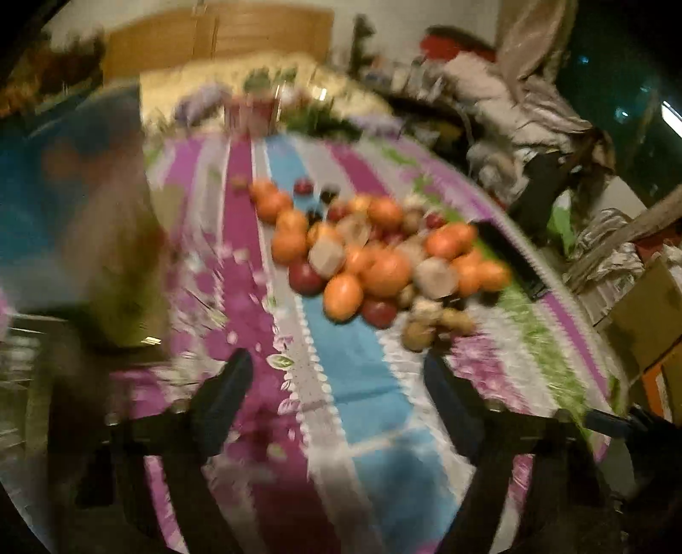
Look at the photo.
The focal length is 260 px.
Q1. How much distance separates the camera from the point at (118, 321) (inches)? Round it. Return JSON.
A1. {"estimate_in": 5}

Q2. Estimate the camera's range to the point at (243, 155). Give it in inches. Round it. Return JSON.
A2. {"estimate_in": 17}

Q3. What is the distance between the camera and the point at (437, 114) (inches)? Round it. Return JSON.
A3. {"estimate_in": 43}

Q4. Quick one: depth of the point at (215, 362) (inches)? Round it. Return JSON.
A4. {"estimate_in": 7}

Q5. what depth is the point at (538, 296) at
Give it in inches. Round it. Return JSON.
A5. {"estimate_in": 12}

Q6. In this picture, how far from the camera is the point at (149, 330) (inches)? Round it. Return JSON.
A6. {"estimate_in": 6}

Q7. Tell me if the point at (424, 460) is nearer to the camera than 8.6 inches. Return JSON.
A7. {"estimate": true}

